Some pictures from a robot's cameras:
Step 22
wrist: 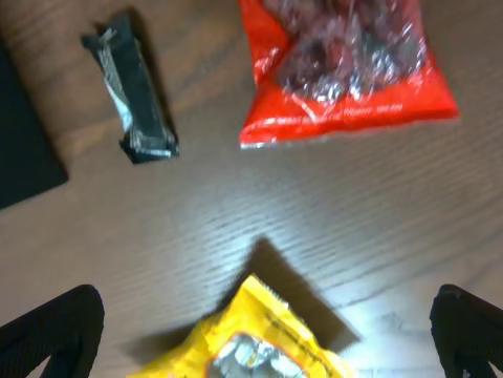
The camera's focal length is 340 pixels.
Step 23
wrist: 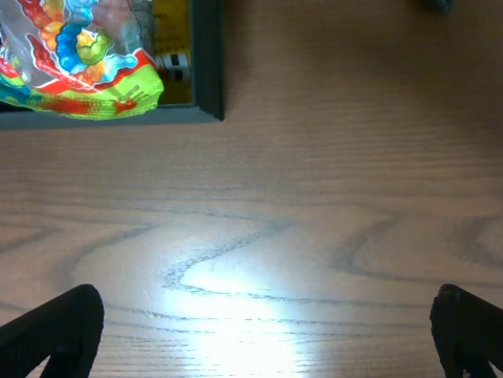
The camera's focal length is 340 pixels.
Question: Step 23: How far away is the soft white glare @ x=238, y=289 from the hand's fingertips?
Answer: Distance from the fingertips to the soft white glare @ x=238, y=289: 19.1 cm.

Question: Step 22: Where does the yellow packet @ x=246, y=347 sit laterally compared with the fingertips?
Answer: The side-to-side move that centers the gripper on the yellow packet @ x=246, y=347 is 1.2 cm left.

